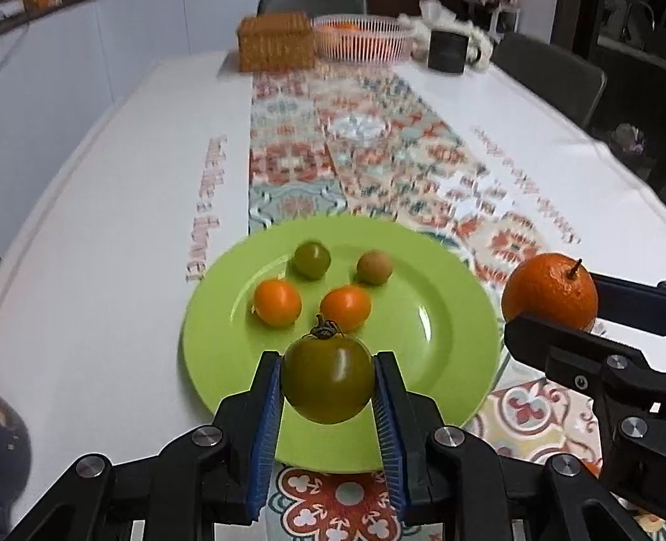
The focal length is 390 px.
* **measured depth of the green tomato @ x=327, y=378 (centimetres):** 10
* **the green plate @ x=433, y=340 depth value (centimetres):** 27
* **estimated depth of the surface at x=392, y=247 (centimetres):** 32
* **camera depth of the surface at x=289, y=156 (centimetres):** 46
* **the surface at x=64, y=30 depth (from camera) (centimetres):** 102
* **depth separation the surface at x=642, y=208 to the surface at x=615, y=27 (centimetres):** 133
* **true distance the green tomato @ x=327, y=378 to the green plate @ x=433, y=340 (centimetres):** 18
